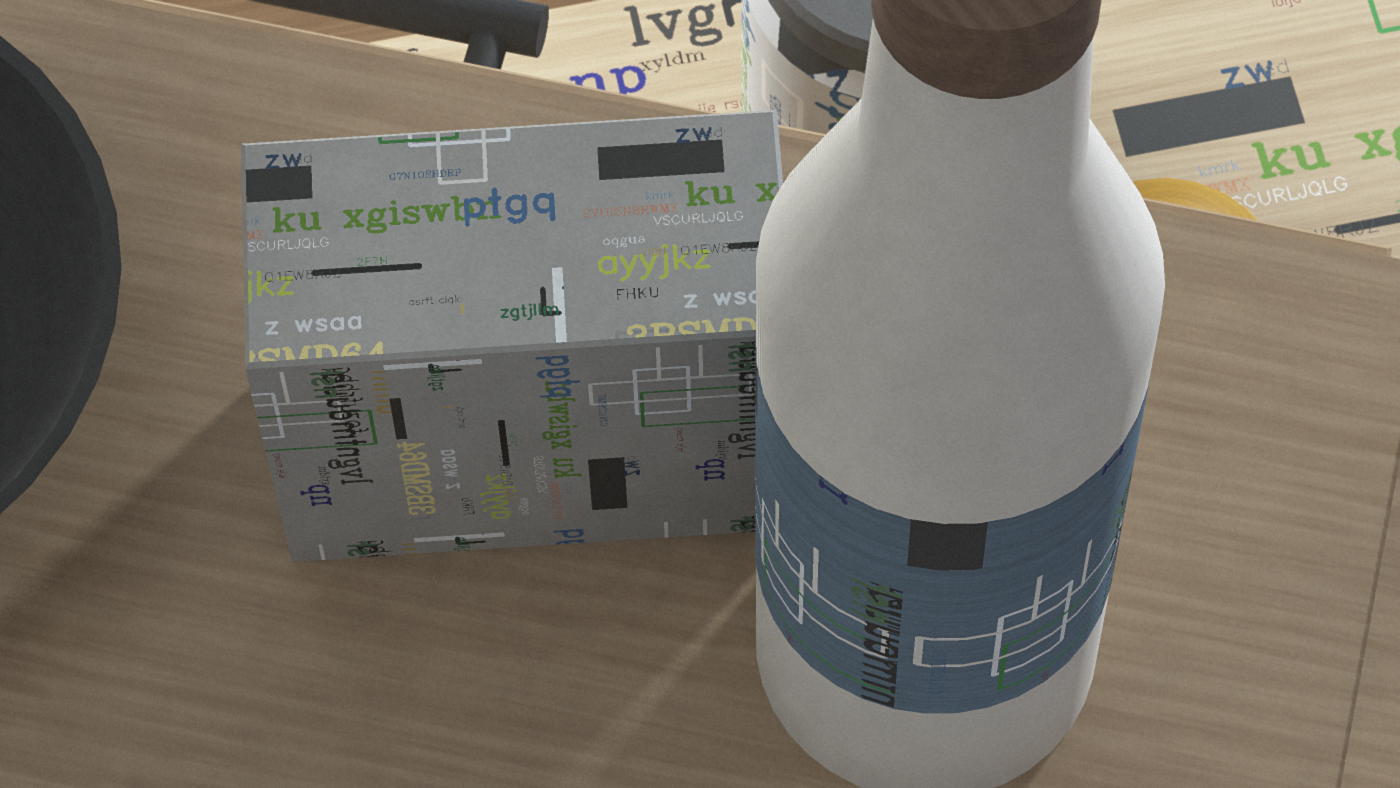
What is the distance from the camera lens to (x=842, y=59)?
107.7 cm

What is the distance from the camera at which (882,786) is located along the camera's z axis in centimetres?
72.4

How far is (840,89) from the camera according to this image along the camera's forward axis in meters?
1.08

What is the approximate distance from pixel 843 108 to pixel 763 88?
0.114 ft

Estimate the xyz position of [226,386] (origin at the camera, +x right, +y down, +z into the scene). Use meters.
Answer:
(-0.086, -0.001, 0.763)

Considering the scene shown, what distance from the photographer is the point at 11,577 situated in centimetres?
74.7

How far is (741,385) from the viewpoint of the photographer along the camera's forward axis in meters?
0.70

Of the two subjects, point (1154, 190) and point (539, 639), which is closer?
point (539, 639)

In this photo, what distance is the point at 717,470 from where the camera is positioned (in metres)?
0.72

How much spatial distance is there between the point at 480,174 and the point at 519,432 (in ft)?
0.15

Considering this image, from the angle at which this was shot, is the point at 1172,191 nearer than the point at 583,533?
No

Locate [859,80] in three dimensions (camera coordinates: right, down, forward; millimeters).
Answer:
(41, -81, 1082)

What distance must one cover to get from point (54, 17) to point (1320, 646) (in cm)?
26.6

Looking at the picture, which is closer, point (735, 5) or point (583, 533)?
point (583, 533)

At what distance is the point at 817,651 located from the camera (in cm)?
68.7

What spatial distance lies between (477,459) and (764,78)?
0.41 m

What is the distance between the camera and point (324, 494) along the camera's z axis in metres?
0.72
